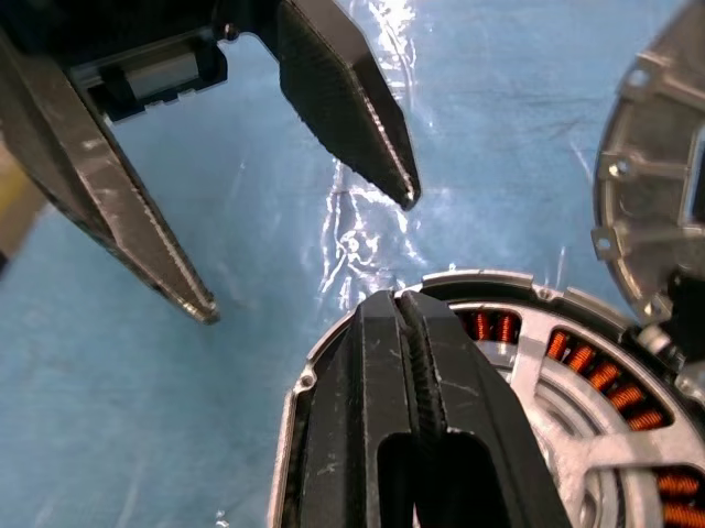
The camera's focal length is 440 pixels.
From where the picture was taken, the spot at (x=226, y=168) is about 0.204 meters away.
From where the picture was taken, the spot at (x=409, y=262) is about 0.163 meters away.
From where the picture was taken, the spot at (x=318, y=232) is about 0.176 meters away.
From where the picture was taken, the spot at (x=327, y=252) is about 0.169 meters away.
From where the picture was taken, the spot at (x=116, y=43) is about 0.100 meters away.
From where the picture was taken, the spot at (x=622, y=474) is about 0.095 meters away.
